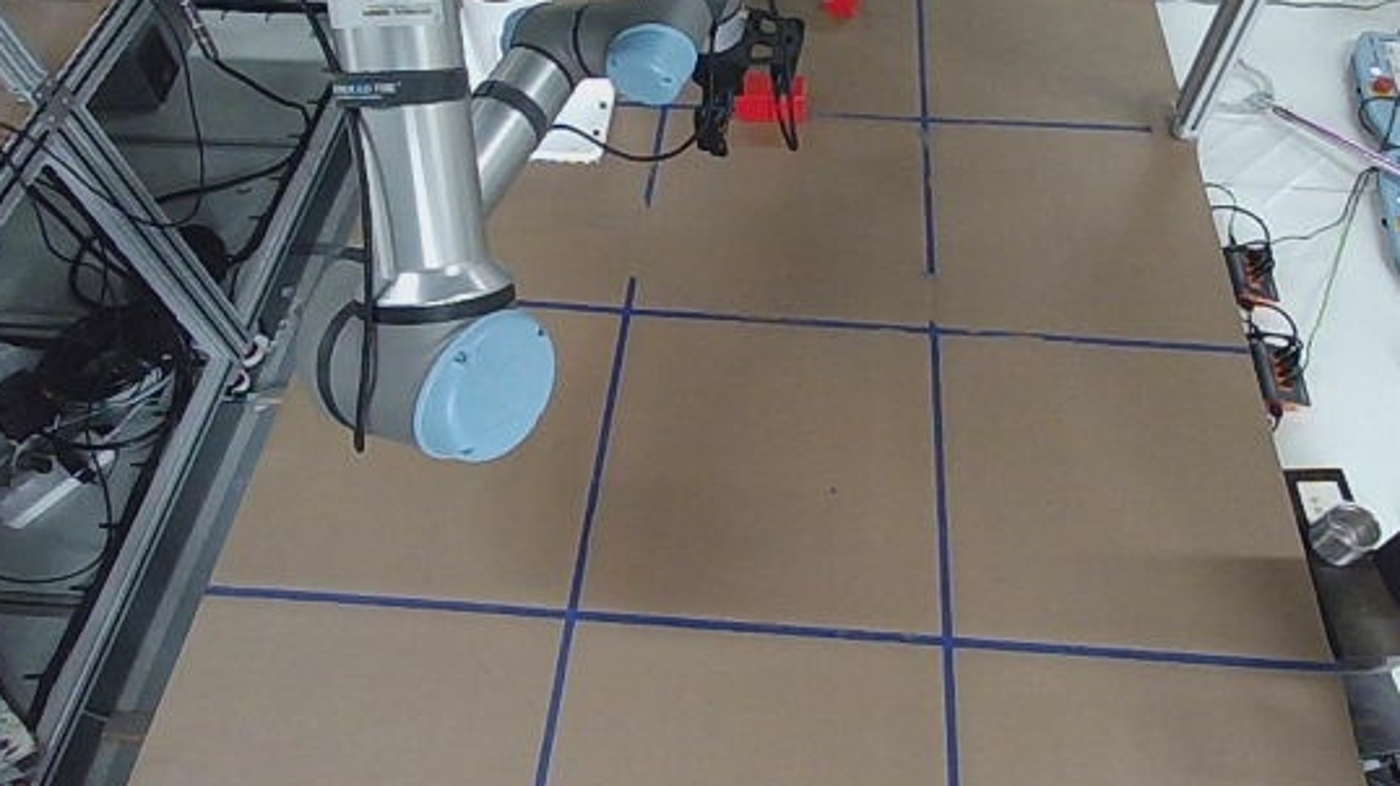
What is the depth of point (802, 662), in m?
0.99
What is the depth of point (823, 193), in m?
1.38
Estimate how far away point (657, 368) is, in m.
1.20
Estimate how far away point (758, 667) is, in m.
0.99
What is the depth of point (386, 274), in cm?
68.2
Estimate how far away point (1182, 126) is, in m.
1.42
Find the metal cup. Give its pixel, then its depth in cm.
(1338, 532), 108.6 cm
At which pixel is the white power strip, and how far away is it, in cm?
(37, 495), 187.2 cm
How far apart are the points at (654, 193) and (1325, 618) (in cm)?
97.6
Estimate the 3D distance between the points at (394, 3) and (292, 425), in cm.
69.4
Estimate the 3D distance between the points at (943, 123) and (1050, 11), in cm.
35.0
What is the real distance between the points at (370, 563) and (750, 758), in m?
0.47
